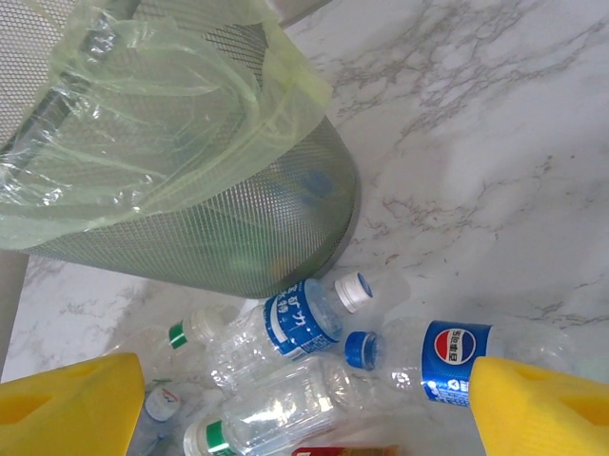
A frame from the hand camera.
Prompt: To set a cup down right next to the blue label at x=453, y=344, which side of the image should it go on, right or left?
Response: right

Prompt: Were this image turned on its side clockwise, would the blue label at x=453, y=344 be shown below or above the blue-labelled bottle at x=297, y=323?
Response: below

